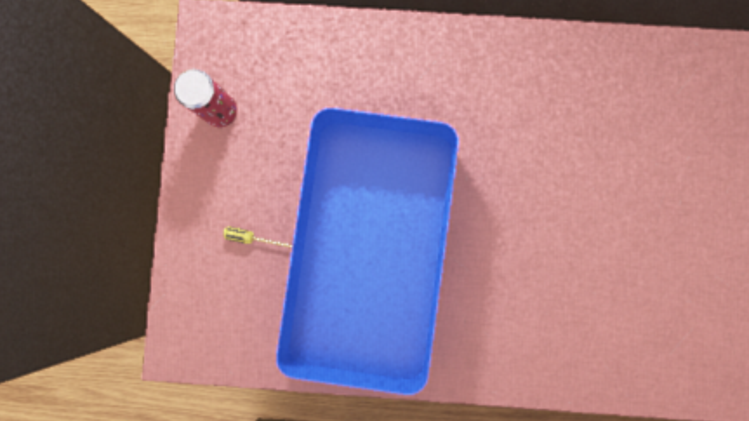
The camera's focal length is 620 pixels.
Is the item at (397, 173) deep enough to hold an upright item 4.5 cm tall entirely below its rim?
Yes

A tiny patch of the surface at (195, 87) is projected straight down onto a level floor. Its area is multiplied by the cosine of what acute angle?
About 0°

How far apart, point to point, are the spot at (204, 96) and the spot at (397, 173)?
About 29.7 cm

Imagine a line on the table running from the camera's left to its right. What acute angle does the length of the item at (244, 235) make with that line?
About 12°

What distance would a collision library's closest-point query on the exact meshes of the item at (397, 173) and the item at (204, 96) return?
About 13.0 cm

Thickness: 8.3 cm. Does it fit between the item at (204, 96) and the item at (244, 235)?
Yes

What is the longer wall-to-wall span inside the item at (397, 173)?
About 36.2 cm

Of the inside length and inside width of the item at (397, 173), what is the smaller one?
About 19.9 cm

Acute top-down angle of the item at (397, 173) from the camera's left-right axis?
About 82°

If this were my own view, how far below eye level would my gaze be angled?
About 86°

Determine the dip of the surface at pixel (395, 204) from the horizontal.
About 0°

